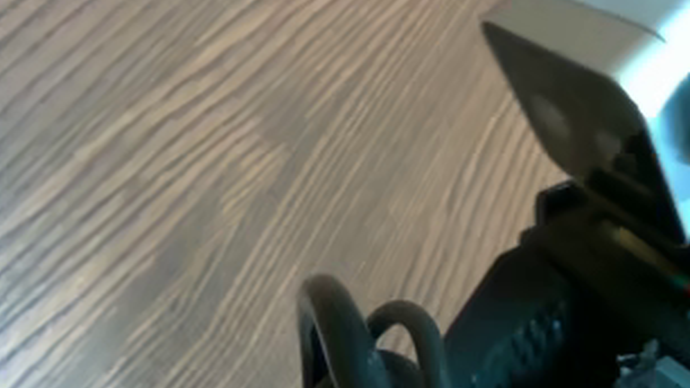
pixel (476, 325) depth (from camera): 6.0in
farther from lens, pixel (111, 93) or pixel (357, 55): pixel (357, 55)
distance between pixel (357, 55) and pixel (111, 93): 6.2in
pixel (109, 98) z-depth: 14.3in
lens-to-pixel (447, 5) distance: 21.2in
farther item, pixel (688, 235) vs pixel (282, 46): pixel (282, 46)
